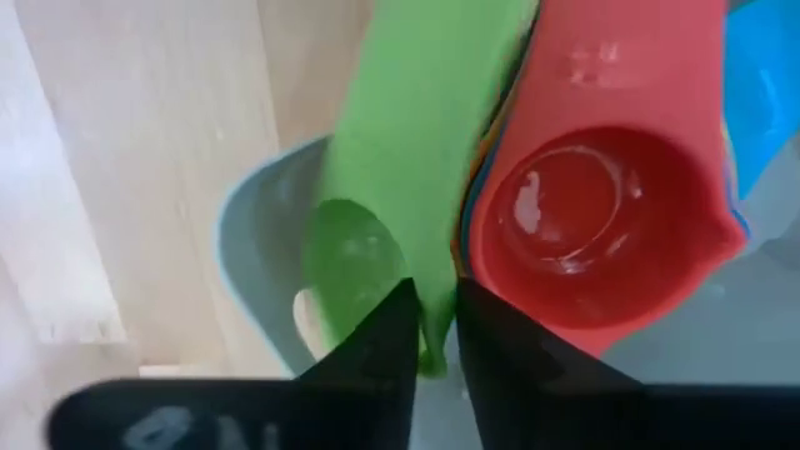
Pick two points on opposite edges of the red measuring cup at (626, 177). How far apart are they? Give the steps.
Real span ≈ 5.5 cm
Edges: (488, 177), (725, 177)
Apparent span = 725 - 488 = 237 px
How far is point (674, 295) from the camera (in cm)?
10.3
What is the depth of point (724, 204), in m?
0.095
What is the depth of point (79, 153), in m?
0.170
